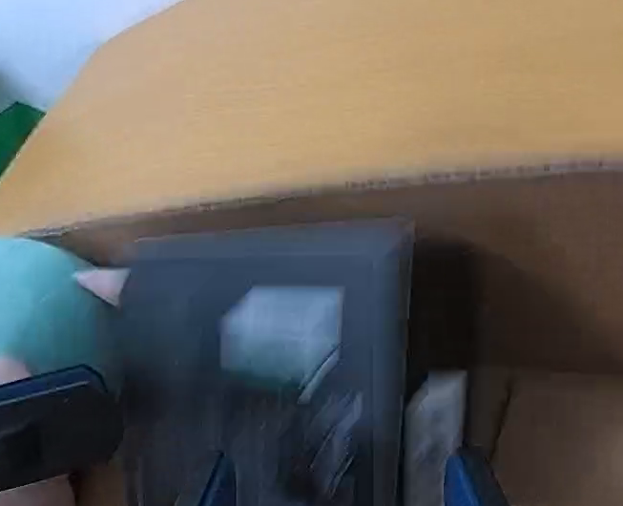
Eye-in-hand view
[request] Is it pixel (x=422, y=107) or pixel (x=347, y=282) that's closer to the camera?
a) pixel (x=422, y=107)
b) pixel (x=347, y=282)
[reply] b) pixel (x=347, y=282)
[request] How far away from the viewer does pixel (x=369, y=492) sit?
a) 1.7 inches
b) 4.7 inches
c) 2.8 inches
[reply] b) 4.7 inches
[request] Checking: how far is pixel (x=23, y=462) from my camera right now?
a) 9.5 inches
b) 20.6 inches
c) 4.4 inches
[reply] c) 4.4 inches
